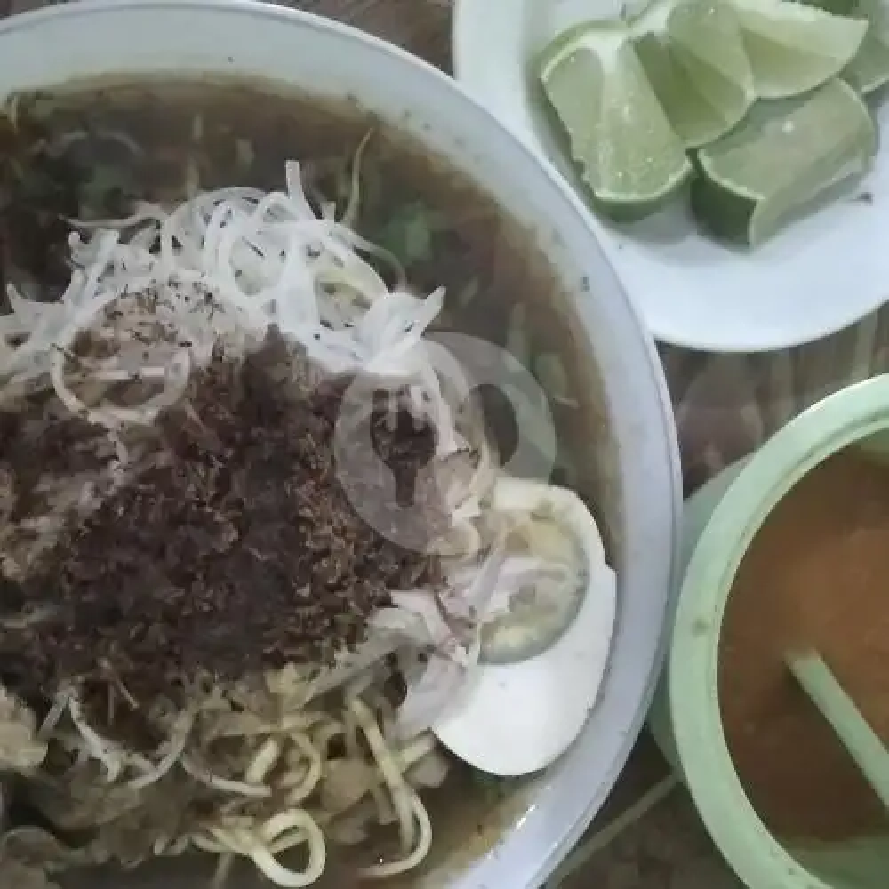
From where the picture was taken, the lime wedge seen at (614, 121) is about 39.8 cm away.
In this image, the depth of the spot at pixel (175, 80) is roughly 37.1 cm.
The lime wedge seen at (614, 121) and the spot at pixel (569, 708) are 11.4 cm apart.
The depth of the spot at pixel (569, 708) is 36.8 cm.
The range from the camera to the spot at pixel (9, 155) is 37.3 cm.
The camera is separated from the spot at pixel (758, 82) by 40.4 cm.
